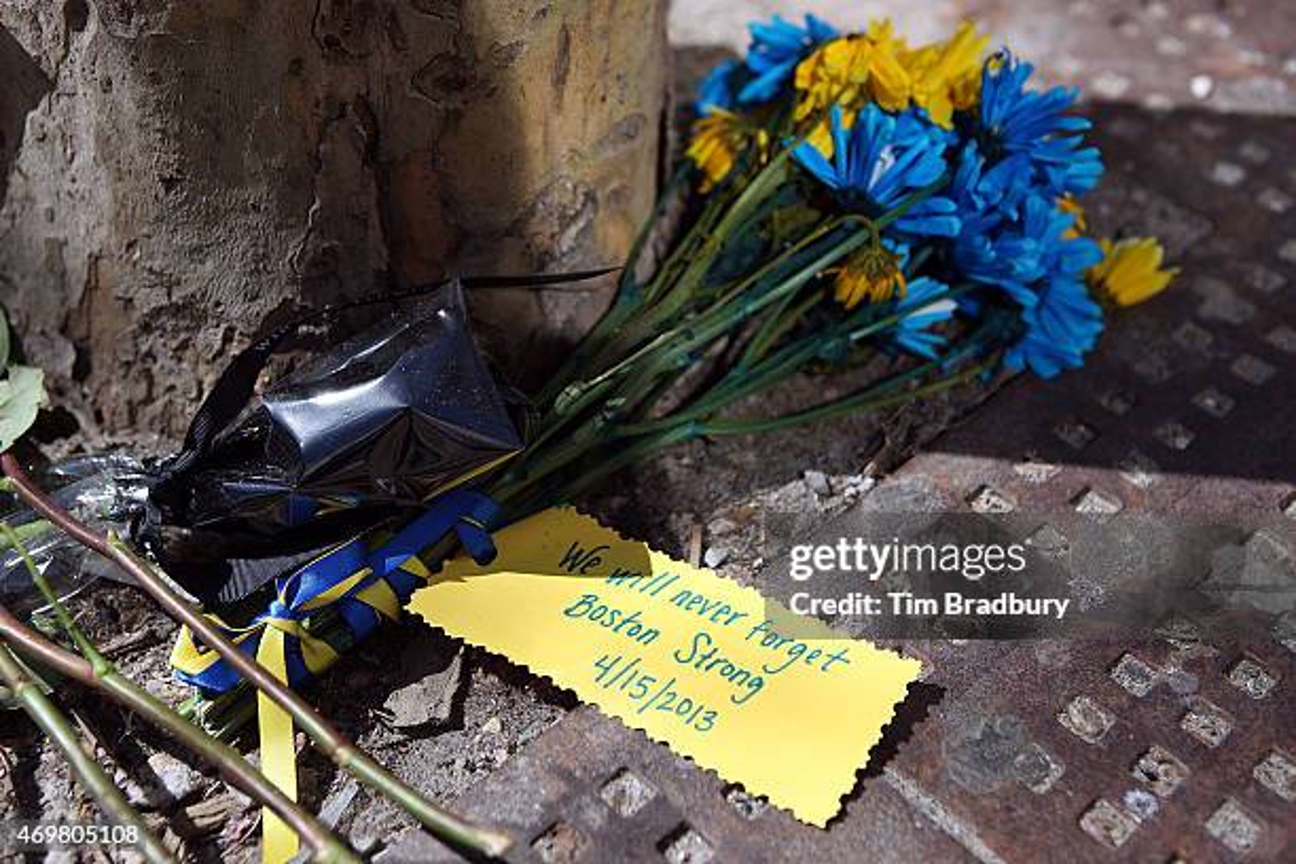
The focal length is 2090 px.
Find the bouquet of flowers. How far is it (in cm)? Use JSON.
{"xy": [831, 263], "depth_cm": 73.9}
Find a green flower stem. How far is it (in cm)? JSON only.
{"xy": [668, 367], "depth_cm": 72.2}
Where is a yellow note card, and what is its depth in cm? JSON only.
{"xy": [680, 657], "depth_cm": 66.2}
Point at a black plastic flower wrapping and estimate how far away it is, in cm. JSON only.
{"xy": [329, 445], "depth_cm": 64.1}
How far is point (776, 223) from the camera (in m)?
0.752
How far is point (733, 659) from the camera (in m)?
0.662
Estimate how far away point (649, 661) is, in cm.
66.0
